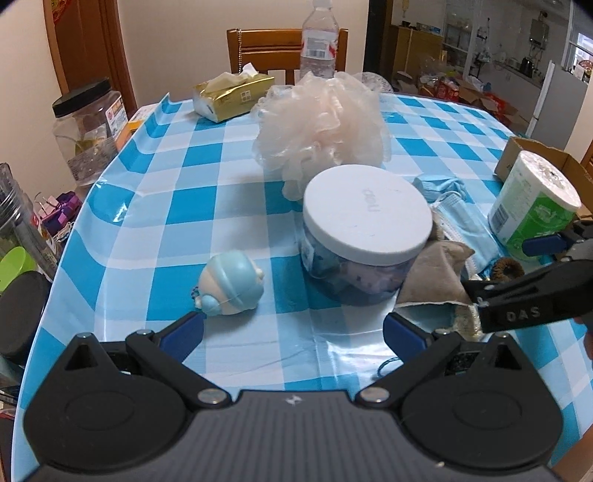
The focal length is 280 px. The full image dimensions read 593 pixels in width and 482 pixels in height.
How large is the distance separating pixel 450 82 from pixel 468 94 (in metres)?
0.249

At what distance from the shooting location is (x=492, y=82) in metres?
2.936

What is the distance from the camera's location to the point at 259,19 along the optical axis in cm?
137.7

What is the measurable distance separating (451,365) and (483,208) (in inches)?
12.35

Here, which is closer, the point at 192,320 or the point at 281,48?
the point at 192,320

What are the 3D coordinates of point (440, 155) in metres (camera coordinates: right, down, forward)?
(0.235, -0.148, 0.379)

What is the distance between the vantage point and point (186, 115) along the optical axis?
1.502ft

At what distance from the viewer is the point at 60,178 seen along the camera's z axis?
0.318 metres

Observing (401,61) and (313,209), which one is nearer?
(313,209)

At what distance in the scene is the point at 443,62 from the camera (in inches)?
106.19

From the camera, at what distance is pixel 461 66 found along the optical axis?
8.729 feet

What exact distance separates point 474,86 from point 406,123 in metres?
3.341

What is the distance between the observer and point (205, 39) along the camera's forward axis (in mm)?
1424

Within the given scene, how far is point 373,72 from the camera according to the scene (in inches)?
126.97

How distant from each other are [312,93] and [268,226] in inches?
5.25

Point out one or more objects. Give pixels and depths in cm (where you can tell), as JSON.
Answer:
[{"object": "clear water bottle", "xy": [320, 41]}, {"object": "wooden chair", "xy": [267, 48], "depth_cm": 70.5}, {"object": "small round pale-blue squishy toy", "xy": [232, 291], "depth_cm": 18.2}, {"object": "gold tissue pack", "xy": [235, 95], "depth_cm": 41.2}]

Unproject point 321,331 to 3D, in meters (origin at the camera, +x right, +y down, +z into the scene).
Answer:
(0.021, 0.063, 0.201)

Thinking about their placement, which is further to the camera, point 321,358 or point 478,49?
point 478,49
